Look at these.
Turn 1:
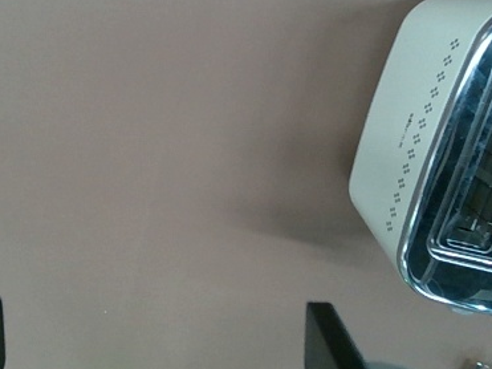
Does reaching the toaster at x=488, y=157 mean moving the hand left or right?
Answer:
I'm going with right.
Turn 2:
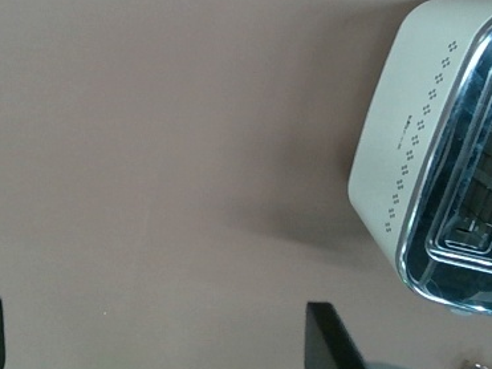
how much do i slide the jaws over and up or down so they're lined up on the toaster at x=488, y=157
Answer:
Needs 25.0 cm right and 0.6 cm up to point at the toaster at x=488, y=157.
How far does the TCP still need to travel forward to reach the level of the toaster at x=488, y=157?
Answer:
24.5 cm ahead.
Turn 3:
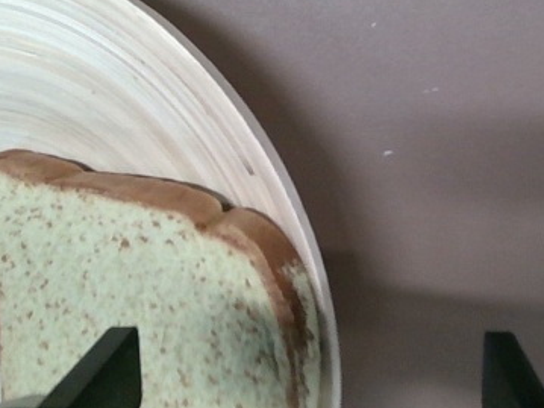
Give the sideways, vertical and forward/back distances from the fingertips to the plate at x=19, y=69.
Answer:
11.6 cm left, 7.6 cm up and 6.6 cm forward, gripper frame.
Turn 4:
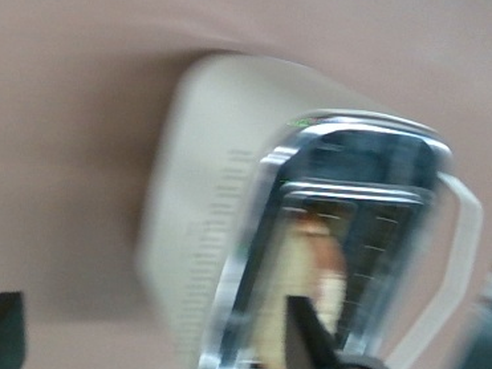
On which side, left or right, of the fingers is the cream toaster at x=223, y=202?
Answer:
That's right.
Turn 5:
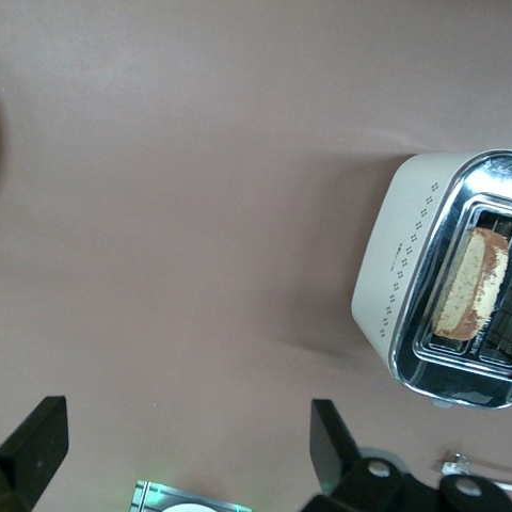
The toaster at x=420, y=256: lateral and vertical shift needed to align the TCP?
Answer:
Needs 20.3 cm right and 3.4 cm up to point at the toaster at x=420, y=256.
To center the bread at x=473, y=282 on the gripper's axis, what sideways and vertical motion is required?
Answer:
Move 22.9 cm right and 1.7 cm up to align with the bread at x=473, y=282.
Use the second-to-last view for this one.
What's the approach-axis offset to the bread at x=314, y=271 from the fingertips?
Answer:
It's 15.7 cm.
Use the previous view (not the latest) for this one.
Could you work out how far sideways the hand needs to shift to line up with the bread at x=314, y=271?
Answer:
Approximately 9.0 cm right.
